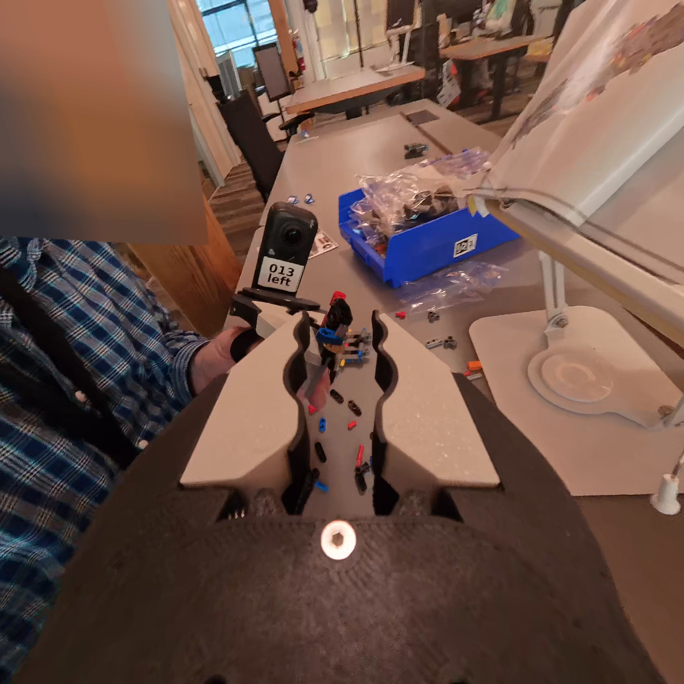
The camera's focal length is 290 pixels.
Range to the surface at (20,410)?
215 mm
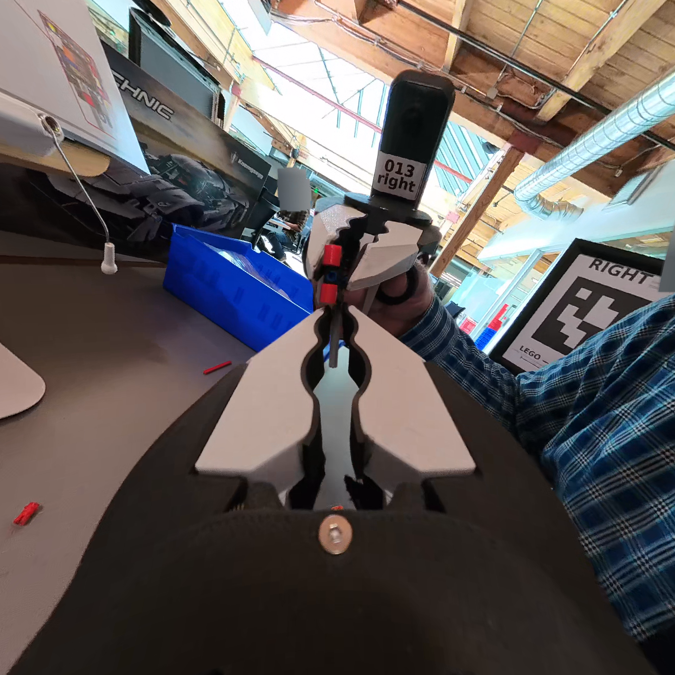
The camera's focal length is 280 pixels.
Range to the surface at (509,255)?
4879 mm
